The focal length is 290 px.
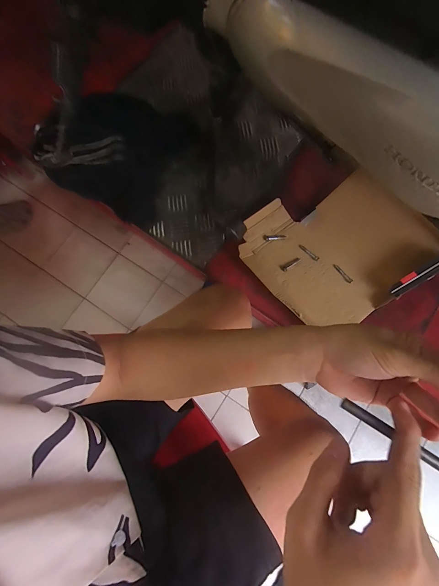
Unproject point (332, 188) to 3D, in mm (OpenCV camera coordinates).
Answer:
(208, -191, 525)

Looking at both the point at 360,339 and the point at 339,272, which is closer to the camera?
the point at 360,339

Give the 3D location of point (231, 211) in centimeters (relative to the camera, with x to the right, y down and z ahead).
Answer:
(2.3, -15.9, 55.7)

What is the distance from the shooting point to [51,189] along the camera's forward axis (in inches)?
39.88

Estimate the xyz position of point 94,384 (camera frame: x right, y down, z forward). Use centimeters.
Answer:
(-13.0, 9.5, 29.8)

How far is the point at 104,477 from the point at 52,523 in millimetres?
88

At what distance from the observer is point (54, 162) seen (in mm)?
438

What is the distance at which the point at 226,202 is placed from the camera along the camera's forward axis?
56.0 cm

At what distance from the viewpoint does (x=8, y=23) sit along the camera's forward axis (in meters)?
0.54

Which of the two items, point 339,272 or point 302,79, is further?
point 339,272

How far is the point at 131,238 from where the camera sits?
1.01 meters

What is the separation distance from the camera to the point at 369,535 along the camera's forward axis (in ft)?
0.52

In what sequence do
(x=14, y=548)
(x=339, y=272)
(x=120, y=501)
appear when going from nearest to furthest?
1. (x=14, y=548)
2. (x=120, y=501)
3. (x=339, y=272)

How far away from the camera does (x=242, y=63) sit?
33.1 centimetres

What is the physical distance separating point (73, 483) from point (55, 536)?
0.05 metres

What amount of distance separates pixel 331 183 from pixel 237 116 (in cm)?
23.6

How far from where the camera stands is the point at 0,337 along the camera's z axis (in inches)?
8.90

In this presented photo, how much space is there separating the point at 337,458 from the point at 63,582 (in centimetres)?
23.5

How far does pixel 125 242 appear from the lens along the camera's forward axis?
1018 millimetres

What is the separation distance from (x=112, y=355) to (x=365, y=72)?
0.37 m

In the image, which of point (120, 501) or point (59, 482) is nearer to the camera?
point (59, 482)

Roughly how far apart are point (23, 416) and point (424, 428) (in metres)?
0.31

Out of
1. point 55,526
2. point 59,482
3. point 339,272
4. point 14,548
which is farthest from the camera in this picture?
point 339,272
